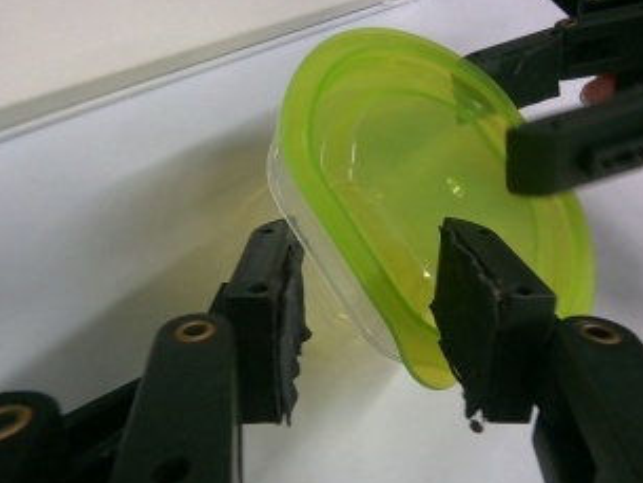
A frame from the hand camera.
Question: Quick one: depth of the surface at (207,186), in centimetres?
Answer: 16.7 centimetres

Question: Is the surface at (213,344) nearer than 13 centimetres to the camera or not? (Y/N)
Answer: Y

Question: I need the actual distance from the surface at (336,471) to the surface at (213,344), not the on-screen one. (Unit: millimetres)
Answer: 89 millimetres

